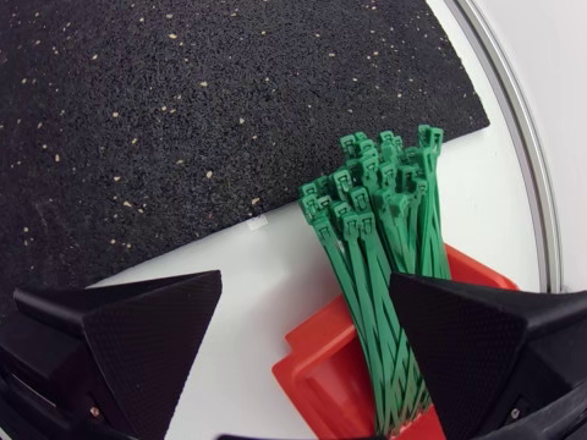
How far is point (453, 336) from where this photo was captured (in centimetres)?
6.7

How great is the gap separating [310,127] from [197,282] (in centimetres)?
15.8

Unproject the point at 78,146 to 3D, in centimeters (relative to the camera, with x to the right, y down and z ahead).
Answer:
(-16.5, -5.3, 16.0)

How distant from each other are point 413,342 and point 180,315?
0.085 m

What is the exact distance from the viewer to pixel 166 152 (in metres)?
0.181

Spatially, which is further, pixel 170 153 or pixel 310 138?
pixel 310 138

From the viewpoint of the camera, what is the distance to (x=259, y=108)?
200 mm

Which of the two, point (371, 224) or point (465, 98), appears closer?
point (371, 224)

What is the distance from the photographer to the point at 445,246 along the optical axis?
17.0 centimetres

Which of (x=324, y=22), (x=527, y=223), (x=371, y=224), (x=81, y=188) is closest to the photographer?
(x=371, y=224)

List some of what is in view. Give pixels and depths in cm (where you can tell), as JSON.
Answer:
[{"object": "red box", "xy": [333, 366], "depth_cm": 22.0}, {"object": "ties", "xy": [382, 232]}]

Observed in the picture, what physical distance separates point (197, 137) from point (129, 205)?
0.070m

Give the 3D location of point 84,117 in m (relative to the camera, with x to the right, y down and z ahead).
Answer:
(-0.164, -0.076, 0.161)

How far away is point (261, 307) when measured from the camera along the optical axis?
0.689ft

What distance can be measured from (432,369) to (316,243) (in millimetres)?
152

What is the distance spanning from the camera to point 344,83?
22.0 cm

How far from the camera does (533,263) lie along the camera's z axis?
32.8 cm

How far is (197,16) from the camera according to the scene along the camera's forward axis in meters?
0.184
